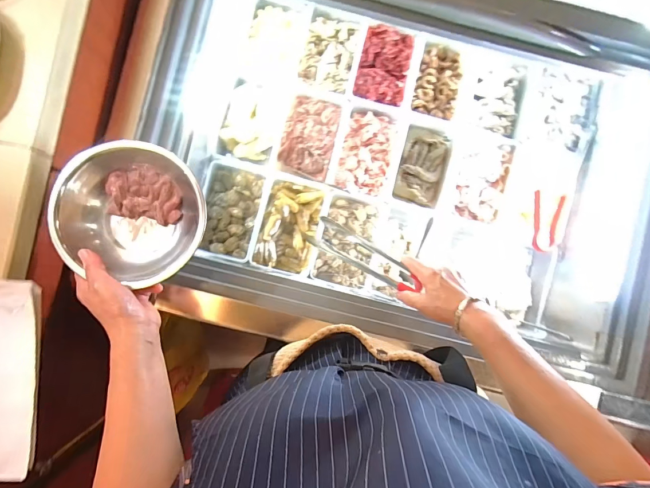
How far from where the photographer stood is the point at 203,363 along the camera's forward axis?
37.67 inches

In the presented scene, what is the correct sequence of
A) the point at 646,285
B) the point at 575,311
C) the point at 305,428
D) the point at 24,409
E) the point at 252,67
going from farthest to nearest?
the point at 252,67 > the point at 575,311 > the point at 646,285 > the point at 24,409 > the point at 305,428

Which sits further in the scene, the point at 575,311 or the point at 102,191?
the point at 575,311

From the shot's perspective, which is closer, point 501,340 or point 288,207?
point 501,340

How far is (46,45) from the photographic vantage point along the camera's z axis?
38.3cm

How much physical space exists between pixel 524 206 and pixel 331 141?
437 mm

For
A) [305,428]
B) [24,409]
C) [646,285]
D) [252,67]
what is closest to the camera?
[305,428]

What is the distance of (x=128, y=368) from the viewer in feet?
1.114

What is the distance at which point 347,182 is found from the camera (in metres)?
0.720

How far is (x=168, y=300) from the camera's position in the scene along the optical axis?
0.496 meters

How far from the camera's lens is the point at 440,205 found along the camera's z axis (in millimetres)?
760

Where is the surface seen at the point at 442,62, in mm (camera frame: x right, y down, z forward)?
(263, -405, 796)

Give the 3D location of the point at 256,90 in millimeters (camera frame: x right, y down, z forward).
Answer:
(-148, -328, 739)

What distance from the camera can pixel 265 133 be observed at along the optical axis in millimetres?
725

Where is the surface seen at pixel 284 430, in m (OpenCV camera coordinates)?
(-0.024, 0.108, 0.193)

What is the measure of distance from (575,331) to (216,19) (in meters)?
0.927

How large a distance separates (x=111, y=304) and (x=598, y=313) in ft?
2.416

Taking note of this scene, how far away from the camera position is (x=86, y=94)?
0.437 m

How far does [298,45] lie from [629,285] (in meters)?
0.758

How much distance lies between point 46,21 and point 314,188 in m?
0.458

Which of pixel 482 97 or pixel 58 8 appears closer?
pixel 58 8

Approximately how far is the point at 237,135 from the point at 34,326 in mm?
487

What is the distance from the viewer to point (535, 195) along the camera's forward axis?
0.718 meters
